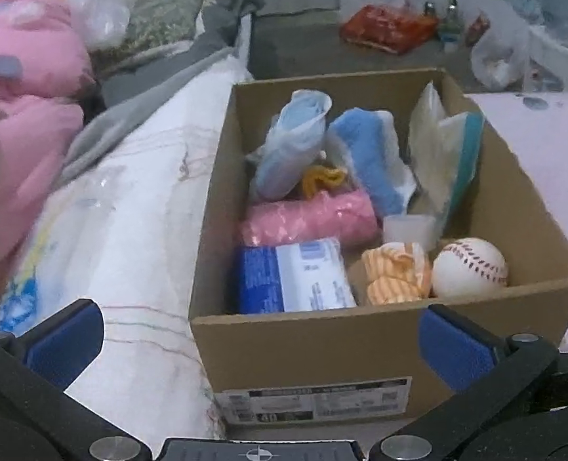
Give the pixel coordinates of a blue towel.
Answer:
[366, 154]

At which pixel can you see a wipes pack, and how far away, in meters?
[297, 276], 0.329 meters

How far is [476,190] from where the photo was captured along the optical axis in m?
0.398

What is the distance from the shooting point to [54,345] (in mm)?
104

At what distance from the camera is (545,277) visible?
279mm

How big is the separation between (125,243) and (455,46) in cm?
217.5

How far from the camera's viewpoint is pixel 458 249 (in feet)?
1.090

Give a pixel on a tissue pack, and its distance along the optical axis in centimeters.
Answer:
(445, 154), 39.2 centimeters

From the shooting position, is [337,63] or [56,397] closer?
[56,397]

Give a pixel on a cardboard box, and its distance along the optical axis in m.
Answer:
[326, 351], 0.246 m

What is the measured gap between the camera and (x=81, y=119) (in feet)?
1.840

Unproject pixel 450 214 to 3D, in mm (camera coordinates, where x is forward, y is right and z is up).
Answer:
(412, 145, 13)

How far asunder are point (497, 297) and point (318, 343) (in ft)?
0.303

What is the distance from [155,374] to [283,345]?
8.4cm

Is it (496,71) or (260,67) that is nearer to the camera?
(496,71)

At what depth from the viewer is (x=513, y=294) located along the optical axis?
0.744 ft

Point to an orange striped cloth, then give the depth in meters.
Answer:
(393, 276), 0.349 meters

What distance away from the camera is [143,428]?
0.244 m

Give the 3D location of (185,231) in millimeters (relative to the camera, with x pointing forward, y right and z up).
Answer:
(377, -76, -1)

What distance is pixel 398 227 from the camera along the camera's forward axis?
0.396 metres

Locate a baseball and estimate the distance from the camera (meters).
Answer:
(469,267), 0.322 meters

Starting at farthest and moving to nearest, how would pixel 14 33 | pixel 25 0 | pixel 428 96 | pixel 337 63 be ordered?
pixel 337 63 → pixel 25 0 → pixel 14 33 → pixel 428 96

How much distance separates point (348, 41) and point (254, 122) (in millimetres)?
1989
